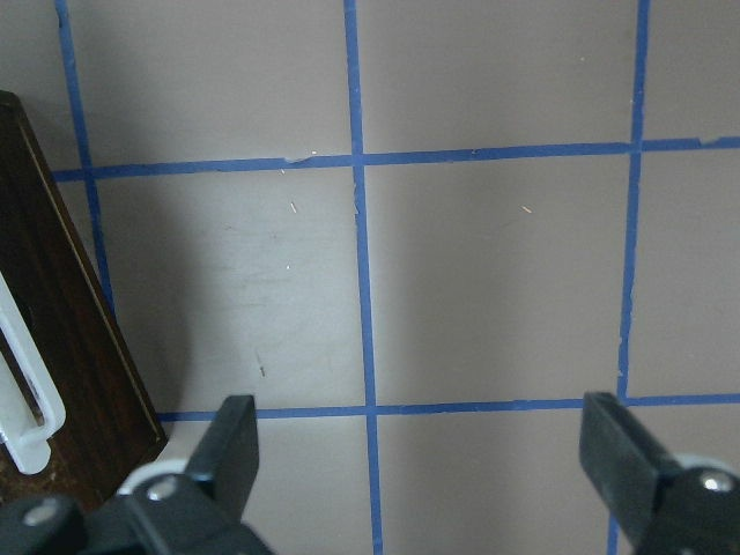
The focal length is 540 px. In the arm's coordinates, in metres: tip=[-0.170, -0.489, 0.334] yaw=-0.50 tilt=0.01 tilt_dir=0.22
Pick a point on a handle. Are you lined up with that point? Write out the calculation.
Handle: at (24, 438)
Going straight down, the gripper lands at: (397, 245)
Error right in the picture ≈ -0.241 m
Error up in the picture ≈ -0.097 m
Picture right, in the arm's axes = (cos(yaw), sin(yaw)) = (cos(-0.50), sin(-0.50)) = (0.878, -0.479)
Picture up, in the arm's axes = (-sin(yaw), cos(yaw)) = (0.479, 0.878)
Move = error right * picture right + error up * picture up = -0.241 * (0.878, -0.479) + (-0.097) * (0.479, 0.878) = (-0.258, 0.030) m
Target = tip + move = (-0.170, -0.489) + (-0.258, 0.030) = (-0.428, -0.459) m
Length of the move = sqrt((-0.258)^2 + 0.030^2) = 0.260 m
Lined up (within 0.02 m)? 0.260 >= 0.02, so no
